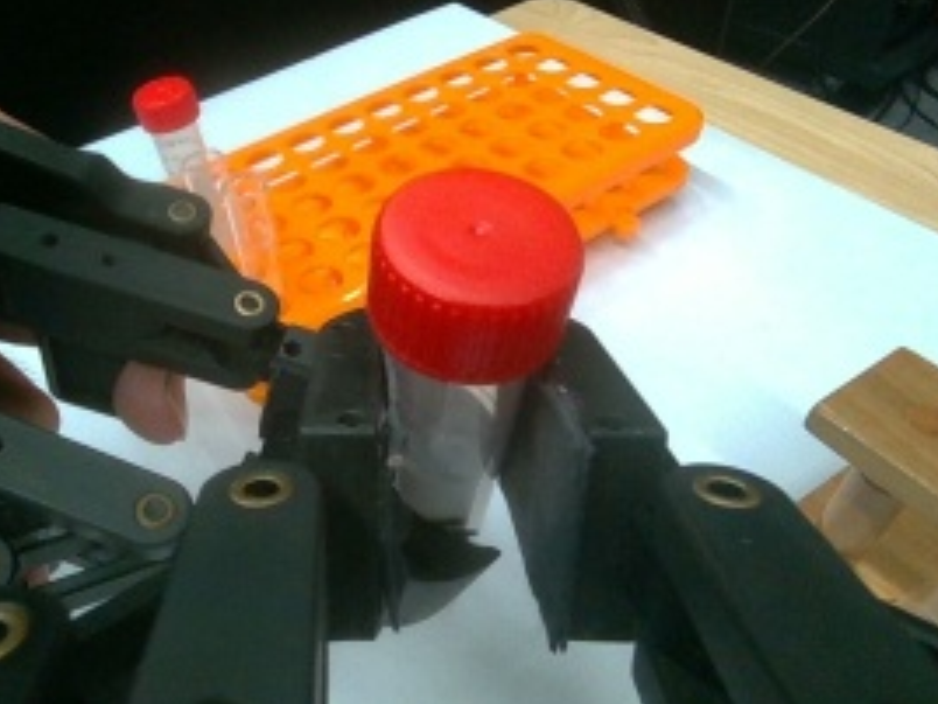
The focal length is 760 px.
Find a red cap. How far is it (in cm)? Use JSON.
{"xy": [474, 253], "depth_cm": 6.3}
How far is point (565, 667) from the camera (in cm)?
22.8
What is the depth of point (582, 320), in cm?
32.7
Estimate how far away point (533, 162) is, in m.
0.331
